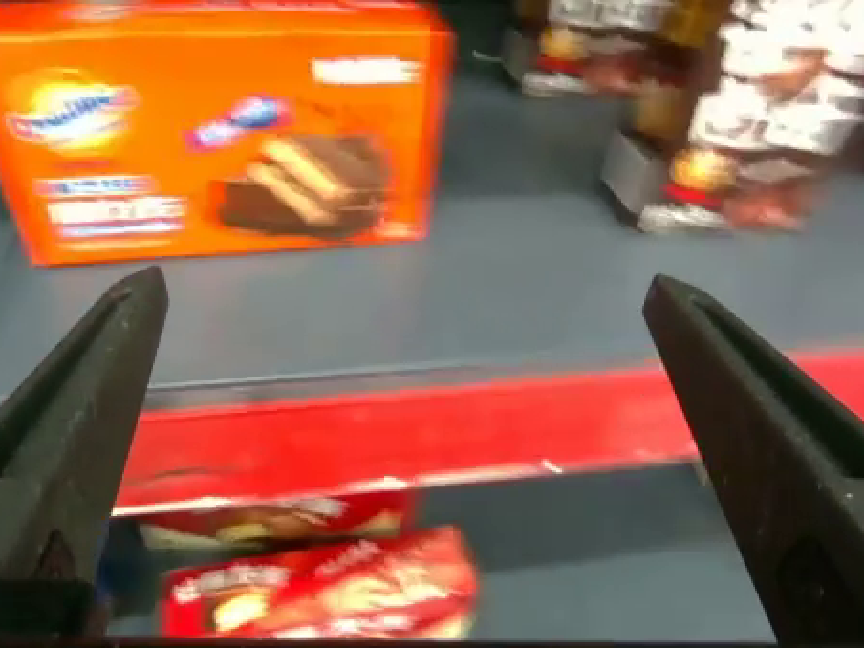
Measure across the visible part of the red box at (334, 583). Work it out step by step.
Actual span ≈ 25.5 cm
Edge pixels: (167, 583), (476, 583)
Apparent span = 476 − 167 = 309 px
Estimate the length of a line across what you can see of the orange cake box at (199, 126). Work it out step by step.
Actual span ≈ 10.4 cm
Edge pixels: (199, 6), (201, 252)
Apparent span = √((201 − 199)² + (252 − 6)²) = 246 px
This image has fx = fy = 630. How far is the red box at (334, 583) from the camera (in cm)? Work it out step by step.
Distance from the camera = focal length × actual span ÷ apparent span = 630 × 25.5 ÷ 309 = 52.0 cm
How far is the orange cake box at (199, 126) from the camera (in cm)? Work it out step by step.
Distance from the camera = focal length × actual span ÷ apparent span = 630 × 10.4 ÷ 246 = 26.6 cm
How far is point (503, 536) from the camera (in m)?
0.655
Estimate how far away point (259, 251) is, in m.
0.293
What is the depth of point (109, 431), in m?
0.094
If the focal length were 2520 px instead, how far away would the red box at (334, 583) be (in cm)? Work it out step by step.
Distance from the camera = focal length × actual span ÷ apparent span = 2520 × 25.5 ÷ 309 = 208.0 cm
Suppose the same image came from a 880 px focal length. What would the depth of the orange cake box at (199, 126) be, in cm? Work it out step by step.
Distance from the camera = focal length × actual span ÷ apparent span = 880 × 10.4 ÷ 246 = 37.2 cm
